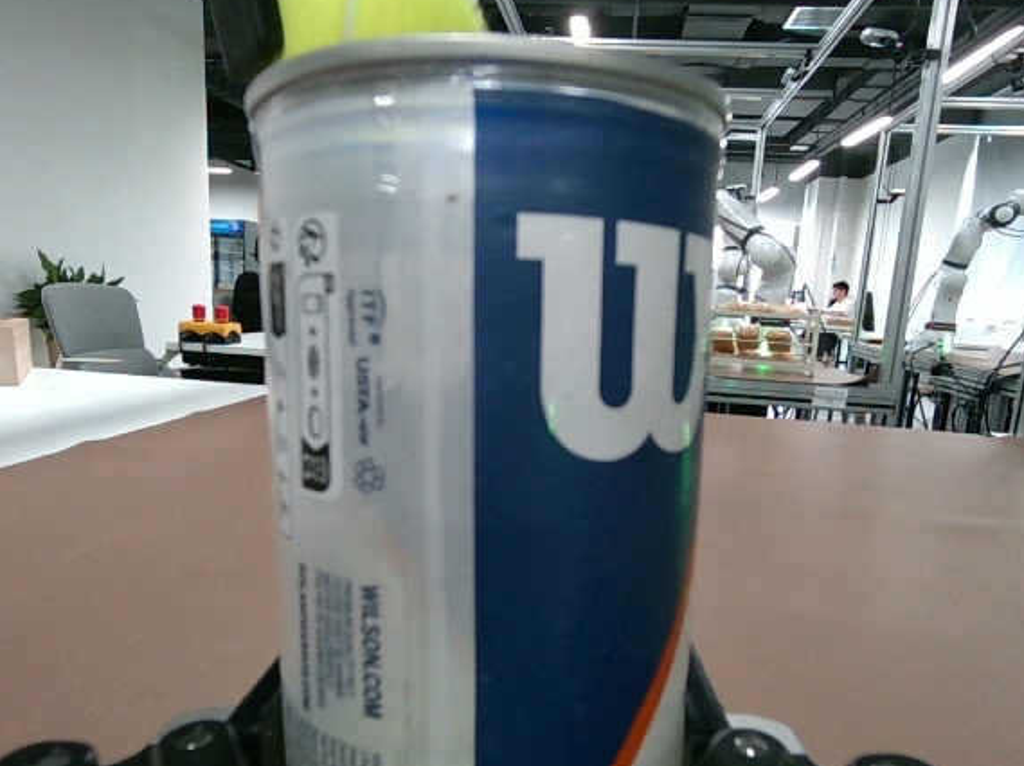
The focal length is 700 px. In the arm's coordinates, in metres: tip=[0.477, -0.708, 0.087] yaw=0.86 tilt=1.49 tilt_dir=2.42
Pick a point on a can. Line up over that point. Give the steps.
Can: pixel (497, 455)
Where the gripper would land: below the picture
Offset right in the picture ≈ 0.001 m
Offset up in the picture ≈ -0.066 m, ignoring height (the point only appears above the landing spot because of the viewpoint)
Picture right, in the arm's axes = (cos(yaw), sin(yaw)) = (cos(0.86), sin(0.86)) = (0.652, 0.758)
Picture up, in the arm's axes = (-sin(yaw), cos(yaw)) = (-0.758, 0.652)
Move = offset right * picture right + offset up * picture up = 0.001 * (0.652, 0.758) + (-0.066) * (-0.758, 0.652) = (0.051, -0.042) m
New position = tip + move = (0.477, -0.708) + (0.051, -0.042) = (0.528, -0.750) m
Length of the move = sqrt(0.051^2 + (-0.042)^2) = 0.066 m
Lined up before the move (within 0.02 m)? 0.066 >= 0.02, so no
